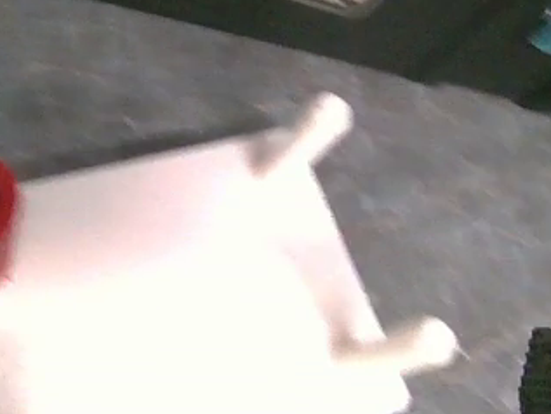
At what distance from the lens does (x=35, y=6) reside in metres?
0.287

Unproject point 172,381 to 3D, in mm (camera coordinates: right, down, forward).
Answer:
(-35, 59, 235)

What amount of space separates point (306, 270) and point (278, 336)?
0.029 m

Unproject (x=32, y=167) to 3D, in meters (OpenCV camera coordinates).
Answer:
(-0.095, -0.015, 0.259)

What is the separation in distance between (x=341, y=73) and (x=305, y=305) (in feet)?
0.413

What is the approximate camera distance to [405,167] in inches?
12.77

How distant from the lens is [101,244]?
0.243 metres

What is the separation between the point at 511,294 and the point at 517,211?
45 mm

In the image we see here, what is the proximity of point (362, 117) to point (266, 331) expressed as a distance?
0.123 meters

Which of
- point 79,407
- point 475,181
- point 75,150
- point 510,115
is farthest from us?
point 510,115

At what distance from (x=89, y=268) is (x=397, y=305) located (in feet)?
0.429

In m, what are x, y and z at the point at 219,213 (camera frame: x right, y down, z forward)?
(-0.022, 0.002, 0.265)

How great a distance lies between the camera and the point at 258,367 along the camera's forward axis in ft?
0.811

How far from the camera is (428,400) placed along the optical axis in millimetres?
282

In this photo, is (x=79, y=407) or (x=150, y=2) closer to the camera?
(x=79, y=407)

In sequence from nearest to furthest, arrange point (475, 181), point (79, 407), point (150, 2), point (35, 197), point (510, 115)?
point (79, 407)
point (35, 197)
point (150, 2)
point (475, 181)
point (510, 115)

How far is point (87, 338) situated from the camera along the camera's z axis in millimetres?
229

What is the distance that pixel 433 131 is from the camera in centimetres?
34.0

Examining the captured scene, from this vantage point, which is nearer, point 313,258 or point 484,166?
point 313,258

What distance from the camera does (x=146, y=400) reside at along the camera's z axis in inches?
9.01

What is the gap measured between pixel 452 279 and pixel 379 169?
0.059 metres

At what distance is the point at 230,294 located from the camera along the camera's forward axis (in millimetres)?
254
